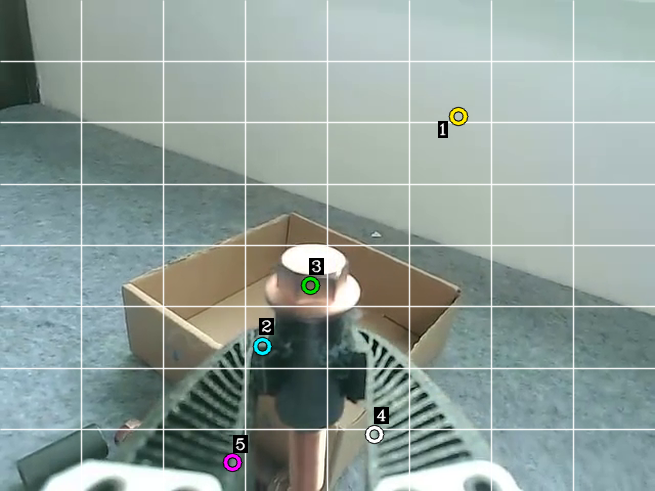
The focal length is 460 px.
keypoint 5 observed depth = 7.9 cm
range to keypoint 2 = 10.7 cm
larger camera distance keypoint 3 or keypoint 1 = Keypoint 1
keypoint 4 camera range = 8.4 cm
